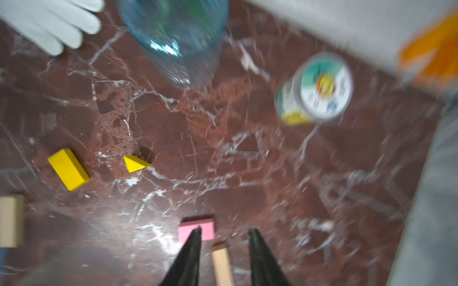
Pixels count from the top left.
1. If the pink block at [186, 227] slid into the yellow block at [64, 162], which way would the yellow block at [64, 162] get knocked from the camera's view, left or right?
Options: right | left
left
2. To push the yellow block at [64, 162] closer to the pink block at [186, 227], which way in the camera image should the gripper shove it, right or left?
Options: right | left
right
